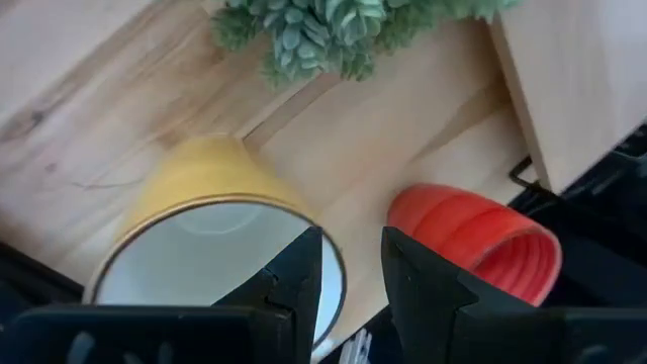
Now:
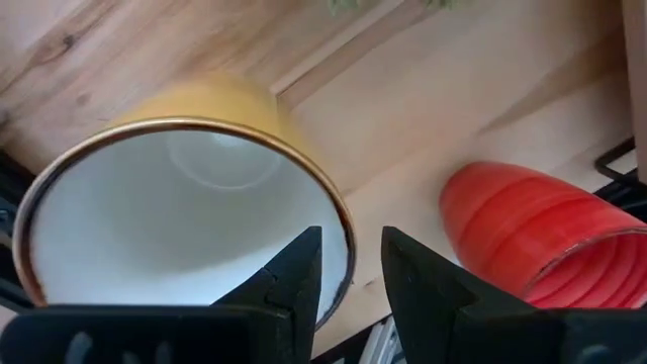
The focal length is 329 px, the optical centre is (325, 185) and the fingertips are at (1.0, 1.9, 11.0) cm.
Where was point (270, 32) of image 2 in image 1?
[223, 95]
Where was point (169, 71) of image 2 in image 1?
[136, 133]
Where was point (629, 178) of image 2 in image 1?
[536, 186]
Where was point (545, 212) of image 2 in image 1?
[467, 223]
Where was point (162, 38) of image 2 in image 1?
[127, 107]
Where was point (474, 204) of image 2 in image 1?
[414, 220]
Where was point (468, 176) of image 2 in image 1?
[408, 197]
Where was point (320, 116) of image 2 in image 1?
[278, 157]
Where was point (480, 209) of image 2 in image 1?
[419, 224]
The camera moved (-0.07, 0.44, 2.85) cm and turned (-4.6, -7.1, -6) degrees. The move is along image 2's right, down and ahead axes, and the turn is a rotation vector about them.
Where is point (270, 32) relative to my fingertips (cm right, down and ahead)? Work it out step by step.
In image 1: (223, 95)
Lens distortion: small
With the camera's turn undone = (223, 95) rotated by (4.6, 7.1, 6) degrees = (275, 61)
Shift in y = 61 - 32 = 29 px
Pixels from centre = 61 - 185 = -124 px
Depth = (focal length × move down - pixels from centre × move ahead) / shift = (329 × 0.44 - (-124) × 2.85) / 29 = (144.76 - (-353.4)) / 29 = 498.16 / 29 = 17.2 cm
Right of the camera = (x - centre x) × depth / focal length = (270 - 325) × 17.2 / 329 = -2.9 cm
Down from the camera = (y - centre y) × depth / focal length = (32 - 185) × 17.2 / 329 = -8.0 cm
Offset = (right, down, depth) - fingertips = (-2.9, -8.0, 17.2) - (1.0, 1.9, 11.0) = (-3.9, -9.9, 6.2) cm
Between the fingers? no
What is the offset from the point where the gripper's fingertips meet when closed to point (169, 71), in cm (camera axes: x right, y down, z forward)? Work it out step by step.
In image 1: (136, 133)
Lens distortion: small
With the camera's turn undone = (136, 133) rotated by (4.6, 7.1, 6) degrees = (191, 93)
Shift in x = 191 - 169 = 22 px
Pixels from centre = 191 - 325 = -134 px
Depth = (focal length × move right - pixels from centre × move ahead) / shift = (329 × (-0.07) - (-134) × 2.85) / 22 = (-23.03 - (-381.9)) / 22 = 358.87 / 22 = 16.3 cm
Right of the camera = (x - centre x) × depth / focal length = (169 - 325) × 16.3 / 329 = -7.7 cm
Down from the camera = (y - centre y) × depth / focal length = (71 - 185) × 16.3 / 329 = -5.6 cm
Offset = (right, down, depth) - fingertips = (-7.7, -5.6, 16.3) - (1.0, 1.9, 11.0) = (-8.7, -7.5, 5.3) cm
Between the fingers? no
